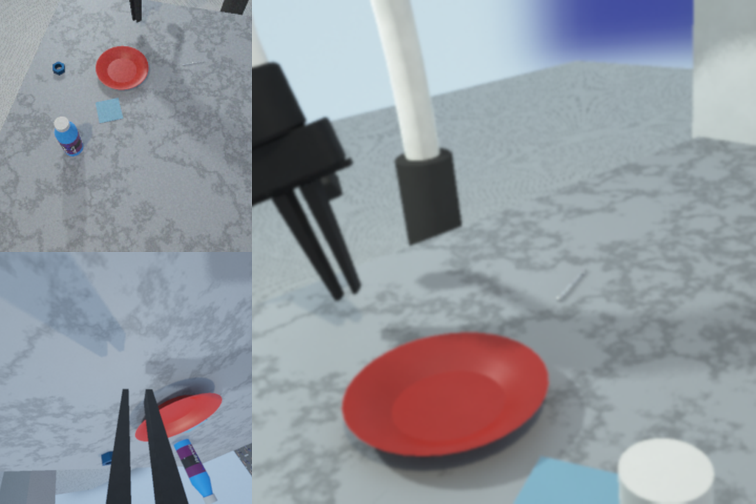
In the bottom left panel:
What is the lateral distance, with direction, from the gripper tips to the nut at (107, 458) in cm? left by 4.7
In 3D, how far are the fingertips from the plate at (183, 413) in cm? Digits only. 18.5
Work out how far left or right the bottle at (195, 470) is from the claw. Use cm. right by 16.7
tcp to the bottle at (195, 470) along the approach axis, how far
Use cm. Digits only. 5.2
